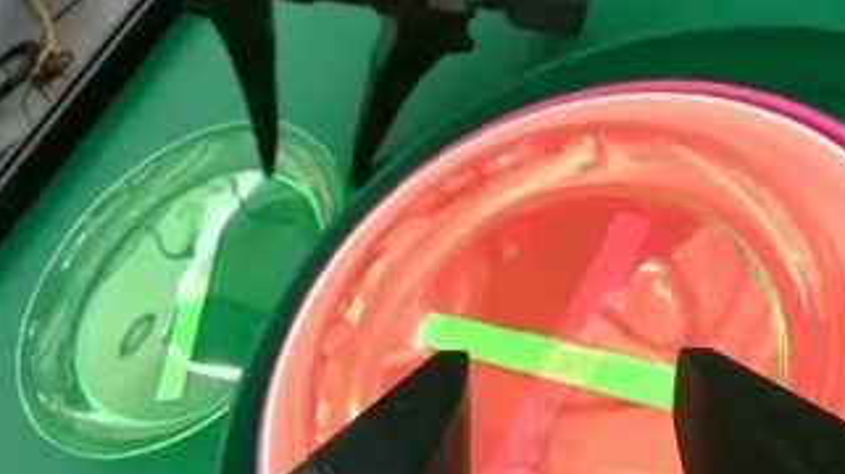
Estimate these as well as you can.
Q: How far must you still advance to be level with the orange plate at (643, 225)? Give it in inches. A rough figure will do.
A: 6 in more.
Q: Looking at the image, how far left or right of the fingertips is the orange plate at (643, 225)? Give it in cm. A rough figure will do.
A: Around 3 cm right.
